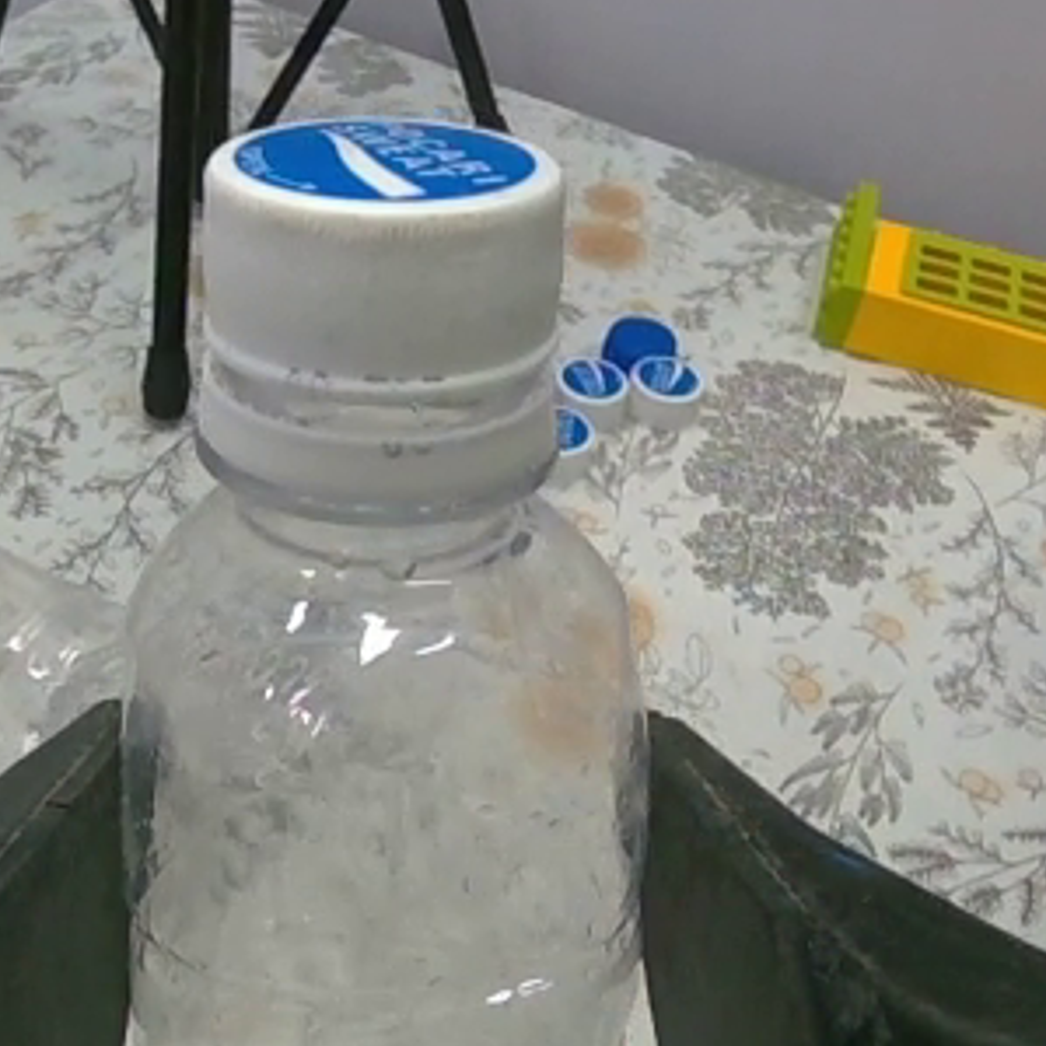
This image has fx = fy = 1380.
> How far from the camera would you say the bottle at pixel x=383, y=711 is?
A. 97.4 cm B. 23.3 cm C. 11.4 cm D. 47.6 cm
C
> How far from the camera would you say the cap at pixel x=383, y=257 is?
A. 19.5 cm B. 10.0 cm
B
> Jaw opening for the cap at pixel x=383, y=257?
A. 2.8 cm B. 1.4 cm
A
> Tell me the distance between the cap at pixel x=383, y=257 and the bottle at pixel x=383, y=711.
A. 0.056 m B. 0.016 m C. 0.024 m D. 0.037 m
D
